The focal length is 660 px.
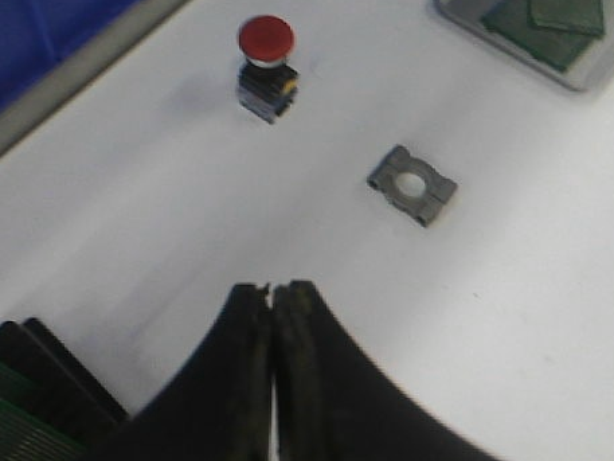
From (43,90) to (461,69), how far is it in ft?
1.058

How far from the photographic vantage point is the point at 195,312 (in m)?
0.433

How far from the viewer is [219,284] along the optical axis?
44.2 centimetres

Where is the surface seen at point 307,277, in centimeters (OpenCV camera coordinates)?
(0.0, 3.1, 44.7)

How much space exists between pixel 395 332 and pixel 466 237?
0.283 feet

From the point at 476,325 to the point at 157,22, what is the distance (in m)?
0.340

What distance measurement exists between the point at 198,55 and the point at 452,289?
0.267 m

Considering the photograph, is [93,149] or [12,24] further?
[93,149]

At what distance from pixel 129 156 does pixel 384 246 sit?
19.7cm

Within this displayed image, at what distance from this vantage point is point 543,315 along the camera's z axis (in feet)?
1.452

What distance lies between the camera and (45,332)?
41.8 cm

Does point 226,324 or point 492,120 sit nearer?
point 226,324

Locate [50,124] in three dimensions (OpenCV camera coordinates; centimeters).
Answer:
(-19.4, -8.0, 48.6)

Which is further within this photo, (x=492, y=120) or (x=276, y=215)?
(x=492, y=120)

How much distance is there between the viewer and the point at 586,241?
467mm

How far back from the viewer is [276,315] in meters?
0.116

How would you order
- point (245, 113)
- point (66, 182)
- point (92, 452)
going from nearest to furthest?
point (92, 452)
point (66, 182)
point (245, 113)

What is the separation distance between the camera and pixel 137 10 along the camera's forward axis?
0.497 metres

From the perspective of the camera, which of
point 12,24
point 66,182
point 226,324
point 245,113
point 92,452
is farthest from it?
point 245,113

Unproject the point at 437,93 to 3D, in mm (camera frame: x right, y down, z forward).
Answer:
(102, -107, 516)

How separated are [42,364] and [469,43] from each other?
39.9 cm

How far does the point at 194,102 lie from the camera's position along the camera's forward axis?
501 mm

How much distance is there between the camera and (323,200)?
0.471 m
